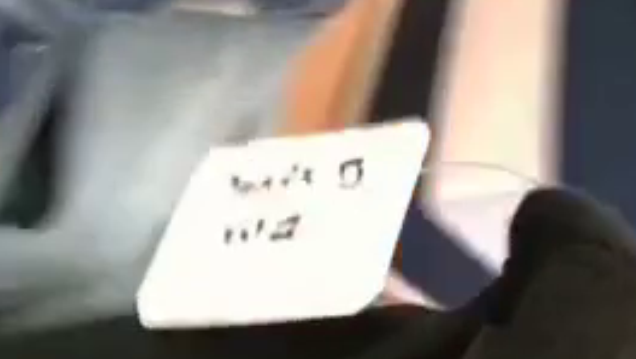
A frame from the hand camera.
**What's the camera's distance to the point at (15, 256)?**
Roughly 21.8 cm.

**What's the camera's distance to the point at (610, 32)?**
Roughly 28.1 cm.

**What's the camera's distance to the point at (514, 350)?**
Roughly 7.8 cm.

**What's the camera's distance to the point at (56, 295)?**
Roughly 22.4 cm.

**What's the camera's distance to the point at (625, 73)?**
Roughly 26.9 cm.

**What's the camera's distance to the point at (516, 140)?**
Roughly 30.0 cm.

